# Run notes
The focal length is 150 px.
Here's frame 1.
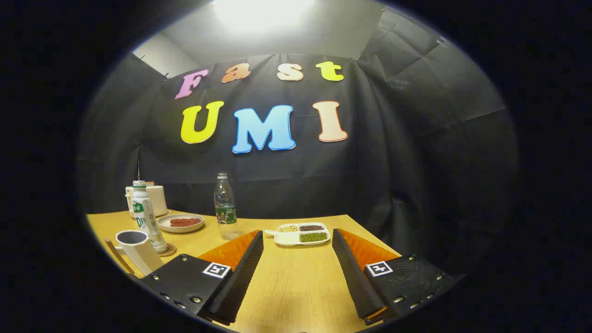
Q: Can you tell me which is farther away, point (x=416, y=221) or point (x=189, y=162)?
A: point (x=189, y=162)
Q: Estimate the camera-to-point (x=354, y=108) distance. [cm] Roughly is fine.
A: 71
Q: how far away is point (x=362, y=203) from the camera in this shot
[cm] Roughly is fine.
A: 68
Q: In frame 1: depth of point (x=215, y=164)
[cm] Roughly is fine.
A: 68
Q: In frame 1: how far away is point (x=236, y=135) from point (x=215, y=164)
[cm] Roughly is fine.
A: 20
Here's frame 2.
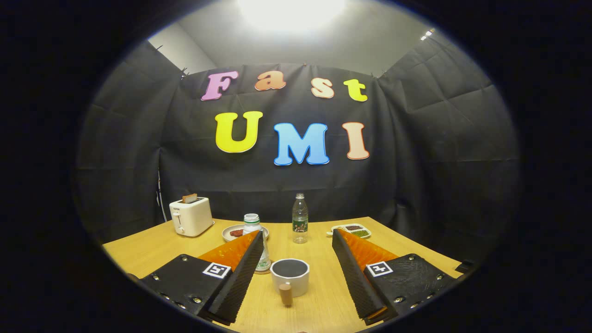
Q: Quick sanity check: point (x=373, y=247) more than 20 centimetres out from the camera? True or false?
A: False.
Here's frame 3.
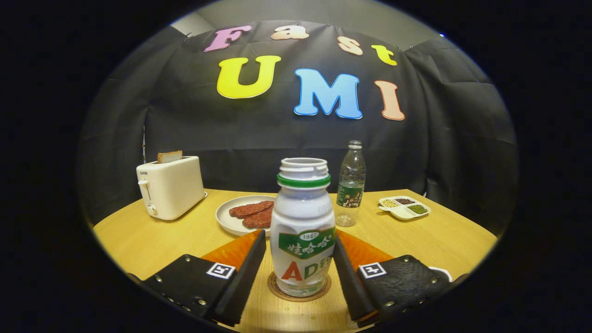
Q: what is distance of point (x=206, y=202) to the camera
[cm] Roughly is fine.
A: 35
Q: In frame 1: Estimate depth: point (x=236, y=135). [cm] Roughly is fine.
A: 69
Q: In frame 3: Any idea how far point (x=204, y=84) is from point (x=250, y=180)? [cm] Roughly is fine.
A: 57
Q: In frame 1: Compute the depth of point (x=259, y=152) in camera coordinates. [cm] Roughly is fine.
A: 69
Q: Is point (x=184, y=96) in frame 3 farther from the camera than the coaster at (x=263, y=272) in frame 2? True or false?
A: True.
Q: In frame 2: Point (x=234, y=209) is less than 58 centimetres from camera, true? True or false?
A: False.
